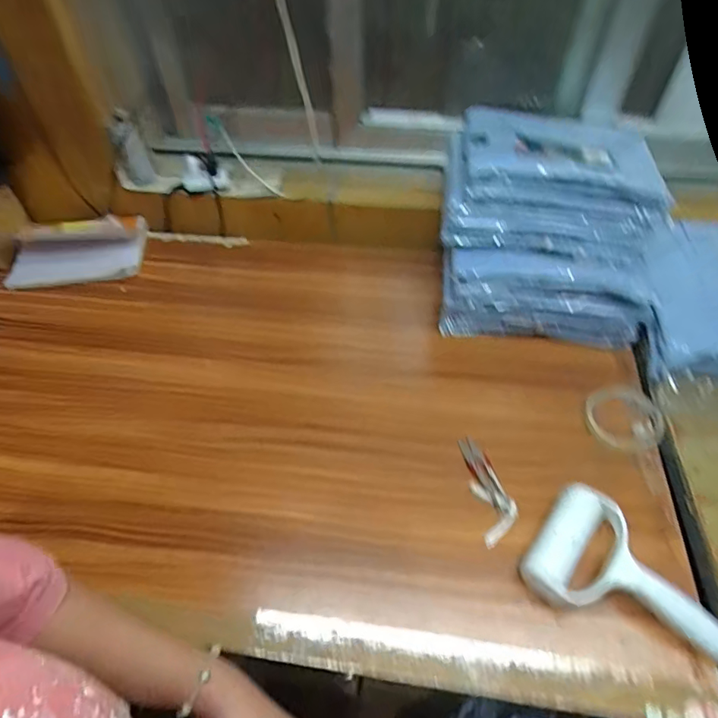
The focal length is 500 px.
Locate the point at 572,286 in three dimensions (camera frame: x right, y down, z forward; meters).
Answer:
(0.274, -0.093, 0.636)

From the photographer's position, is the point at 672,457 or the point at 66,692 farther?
the point at 672,457

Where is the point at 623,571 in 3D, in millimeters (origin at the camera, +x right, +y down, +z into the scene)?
(248, 199, 465)

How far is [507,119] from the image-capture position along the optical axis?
2.340ft

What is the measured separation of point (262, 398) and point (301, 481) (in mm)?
133

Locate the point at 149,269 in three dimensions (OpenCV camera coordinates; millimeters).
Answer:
(-355, -151, 838)

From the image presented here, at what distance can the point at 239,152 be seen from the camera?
850 millimetres

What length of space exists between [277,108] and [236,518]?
25.76 inches

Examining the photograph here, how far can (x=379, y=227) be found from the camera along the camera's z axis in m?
0.84

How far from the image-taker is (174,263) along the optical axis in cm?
84.2

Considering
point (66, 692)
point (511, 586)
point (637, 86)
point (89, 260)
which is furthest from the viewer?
point (89, 260)

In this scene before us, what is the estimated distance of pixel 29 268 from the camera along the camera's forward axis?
82.4 centimetres

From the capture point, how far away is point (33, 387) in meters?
0.68

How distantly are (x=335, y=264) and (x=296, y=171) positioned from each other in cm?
17.3

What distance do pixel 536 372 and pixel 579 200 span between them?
0.22 metres

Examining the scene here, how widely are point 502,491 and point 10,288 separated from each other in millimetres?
807

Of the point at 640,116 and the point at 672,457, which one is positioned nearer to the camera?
the point at 672,457

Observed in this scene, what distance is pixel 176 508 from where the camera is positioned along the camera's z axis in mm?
558

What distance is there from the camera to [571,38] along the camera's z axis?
0.70 meters

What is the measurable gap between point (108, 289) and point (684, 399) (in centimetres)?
84.0

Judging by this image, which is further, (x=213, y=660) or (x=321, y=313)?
(x=321, y=313)

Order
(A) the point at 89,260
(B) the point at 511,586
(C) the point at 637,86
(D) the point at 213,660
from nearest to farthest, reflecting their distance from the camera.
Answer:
(D) the point at 213,660 < (B) the point at 511,586 < (C) the point at 637,86 < (A) the point at 89,260

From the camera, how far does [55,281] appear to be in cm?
81.3
